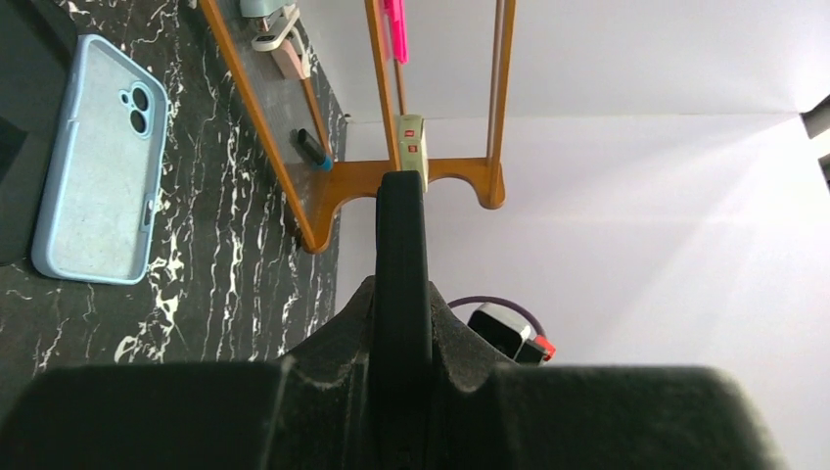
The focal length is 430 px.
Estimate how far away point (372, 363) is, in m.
0.086
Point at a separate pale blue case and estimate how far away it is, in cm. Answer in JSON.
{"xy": [90, 245], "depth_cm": 26.0}
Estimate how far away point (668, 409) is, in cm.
3.2
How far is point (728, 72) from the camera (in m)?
0.782
